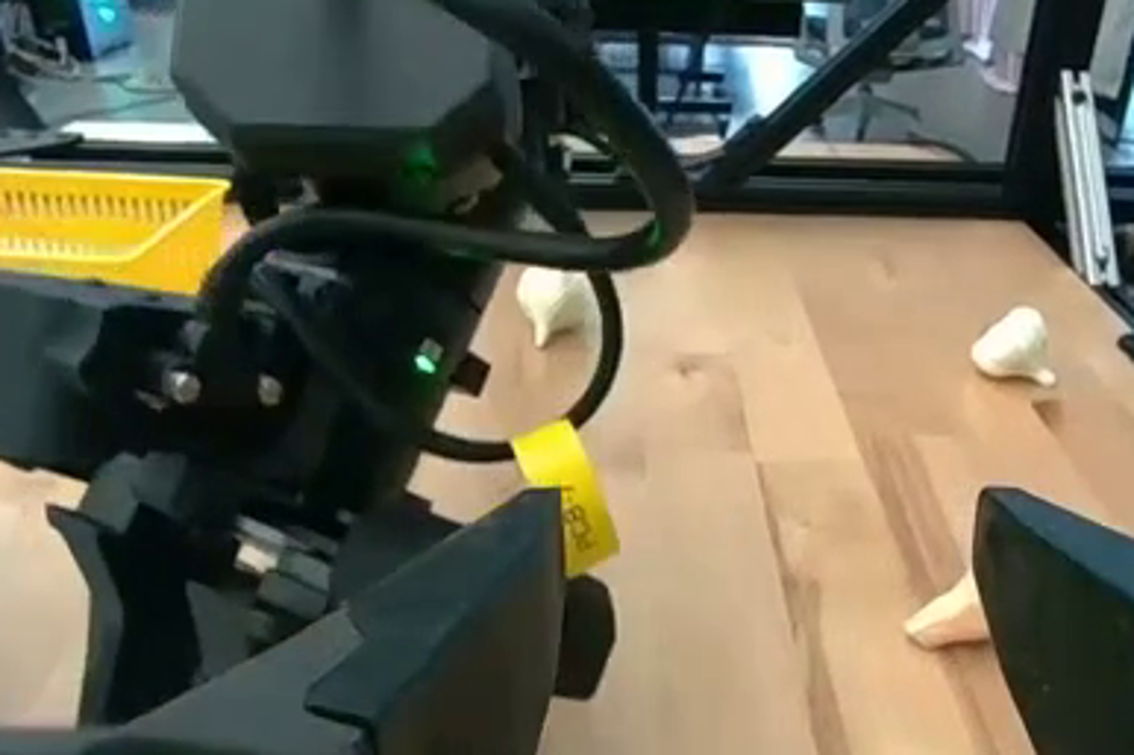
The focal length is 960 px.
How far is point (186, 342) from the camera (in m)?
0.190
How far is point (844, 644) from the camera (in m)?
0.318
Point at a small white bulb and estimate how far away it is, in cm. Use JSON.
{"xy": [1015, 345], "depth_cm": 47.5}
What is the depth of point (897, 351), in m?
0.502
